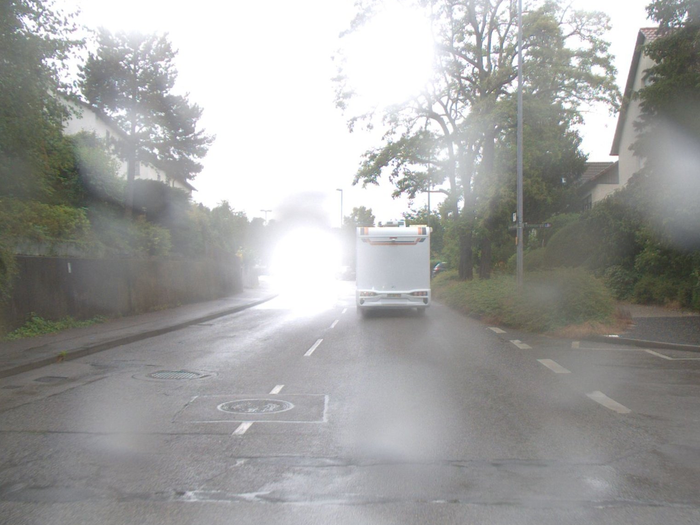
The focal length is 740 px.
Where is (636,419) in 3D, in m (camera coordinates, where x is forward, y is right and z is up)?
(7.59, 2.98, -1.56)

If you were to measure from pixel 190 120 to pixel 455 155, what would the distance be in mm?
11992

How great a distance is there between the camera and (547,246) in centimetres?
3404

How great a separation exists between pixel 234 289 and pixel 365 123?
415 inches

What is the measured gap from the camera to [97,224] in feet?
71.2

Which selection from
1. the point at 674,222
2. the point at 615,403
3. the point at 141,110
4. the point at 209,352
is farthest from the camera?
the point at 141,110

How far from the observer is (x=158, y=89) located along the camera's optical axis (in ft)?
88.1

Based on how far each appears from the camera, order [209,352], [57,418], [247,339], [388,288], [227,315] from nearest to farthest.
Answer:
1. [57,418]
2. [209,352]
3. [247,339]
4. [388,288]
5. [227,315]

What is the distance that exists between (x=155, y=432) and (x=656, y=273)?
20.2 meters

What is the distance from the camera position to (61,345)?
1338cm

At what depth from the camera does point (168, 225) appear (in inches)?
1146

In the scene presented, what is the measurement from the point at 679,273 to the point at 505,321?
759cm

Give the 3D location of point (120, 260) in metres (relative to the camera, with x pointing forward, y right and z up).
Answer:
(21.53, -6.50, 0.06)

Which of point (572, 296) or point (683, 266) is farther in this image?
point (683, 266)

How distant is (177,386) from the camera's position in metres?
9.79

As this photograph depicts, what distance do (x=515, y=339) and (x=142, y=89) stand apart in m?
18.3

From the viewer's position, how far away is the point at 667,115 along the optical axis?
23.7 metres

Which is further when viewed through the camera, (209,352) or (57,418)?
(209,352)

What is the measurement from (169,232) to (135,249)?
138 cm

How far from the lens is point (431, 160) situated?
32538 millimetres

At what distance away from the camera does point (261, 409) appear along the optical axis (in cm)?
800

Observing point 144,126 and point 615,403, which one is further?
point 144,126

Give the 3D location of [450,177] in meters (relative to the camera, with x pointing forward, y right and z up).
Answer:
(32.67, 4.44, 3.57)
